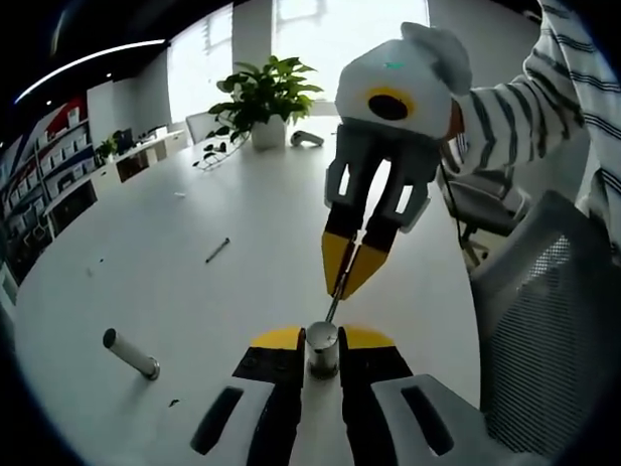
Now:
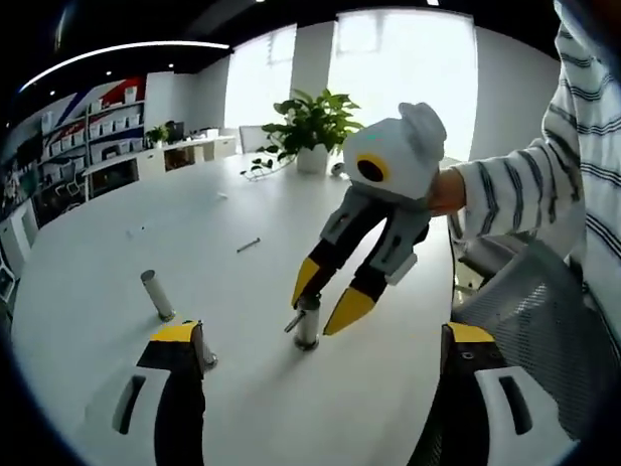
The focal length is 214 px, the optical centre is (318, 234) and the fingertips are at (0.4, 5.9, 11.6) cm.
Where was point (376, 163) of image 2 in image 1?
[398, 97]
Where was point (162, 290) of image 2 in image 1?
[134, 346]
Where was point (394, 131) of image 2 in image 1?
[412, 58]
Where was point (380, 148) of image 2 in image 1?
[400, 79]
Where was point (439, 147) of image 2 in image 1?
[468, 73]
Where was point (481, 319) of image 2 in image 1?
[498, 288]
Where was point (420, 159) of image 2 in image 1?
[450, 91]
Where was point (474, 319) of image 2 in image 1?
[491, 288]
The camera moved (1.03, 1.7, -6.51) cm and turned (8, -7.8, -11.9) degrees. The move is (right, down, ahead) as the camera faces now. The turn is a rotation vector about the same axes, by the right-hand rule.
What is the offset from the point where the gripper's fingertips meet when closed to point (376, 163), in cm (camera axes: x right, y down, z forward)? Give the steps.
Same point in image 1: (398, 97)
Lens distortion: too large to triangulate
Estimated depth: about 14.4 cm
Right of the camera: about 4.2 cm
Down from the camera: about -5.1 cm
Offset = (right, down, depth) - fingertips = (4.2, -5.1, 14.4) - (0.4, 5.9, 11.6) = (3.8, -11.0, 2.8) cm
Between the fingers? no
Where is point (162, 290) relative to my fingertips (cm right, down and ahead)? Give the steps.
Same point in image 1: (134, 346)
Lens distortion: too large to triangulate
Estimated depth: about 19.1 cm
Right of the camera: about -17.8 cm
Down from the camera: about 6.4 cm
Offset = (right, down, depth) - fingertips = (-17.8, 6.4, 19.1) - (0.4, 5.9, 11.6) = (-18.2, 0.5, 7.5) cm
Between the fingers? no
